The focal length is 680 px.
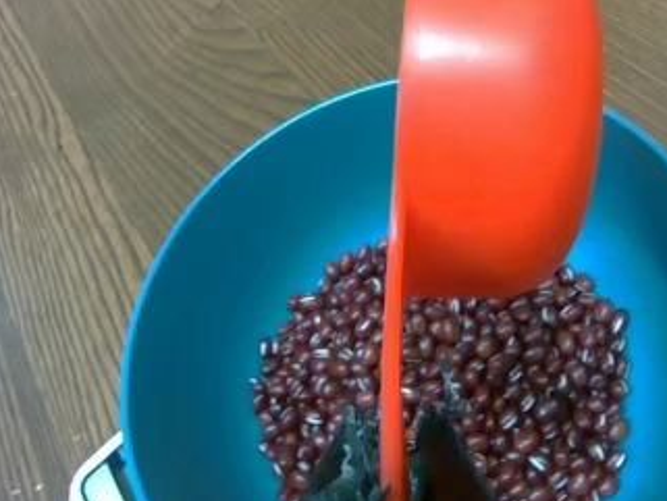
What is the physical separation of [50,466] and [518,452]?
210mm

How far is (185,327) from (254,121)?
19.2 centimetres

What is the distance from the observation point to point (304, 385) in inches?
9.17

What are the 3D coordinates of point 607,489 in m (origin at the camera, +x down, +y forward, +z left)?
(0.069, 0.191, -0.079)

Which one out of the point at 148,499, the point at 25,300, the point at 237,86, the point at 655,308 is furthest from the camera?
the point at 237,86

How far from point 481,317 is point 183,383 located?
0.097 m

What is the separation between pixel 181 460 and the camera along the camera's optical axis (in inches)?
7.80

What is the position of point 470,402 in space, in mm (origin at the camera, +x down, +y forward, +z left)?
(47, 212, -43)

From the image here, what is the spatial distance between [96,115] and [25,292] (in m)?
0.122

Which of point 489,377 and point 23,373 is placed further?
point 23,373

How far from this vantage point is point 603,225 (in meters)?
0.216

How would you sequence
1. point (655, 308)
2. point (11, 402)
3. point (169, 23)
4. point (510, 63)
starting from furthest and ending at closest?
point (169, 23), point (11, 402), point (655, 308), point (510, 63)

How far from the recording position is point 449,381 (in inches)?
8.68

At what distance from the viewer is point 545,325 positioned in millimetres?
219

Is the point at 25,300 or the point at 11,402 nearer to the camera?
the point at 11,402

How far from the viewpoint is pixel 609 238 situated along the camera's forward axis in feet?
0.706

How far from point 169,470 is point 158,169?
230 millimetres

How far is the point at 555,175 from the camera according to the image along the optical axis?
0.099 meters

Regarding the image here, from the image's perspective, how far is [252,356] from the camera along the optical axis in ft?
0.793

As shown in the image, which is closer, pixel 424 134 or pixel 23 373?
pixel 424 134

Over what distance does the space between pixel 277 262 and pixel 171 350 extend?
5.2cm

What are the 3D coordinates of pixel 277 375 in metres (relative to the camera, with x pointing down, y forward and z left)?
(0.042, 0.238, 0.018)

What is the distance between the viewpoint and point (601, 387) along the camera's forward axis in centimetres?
20.5
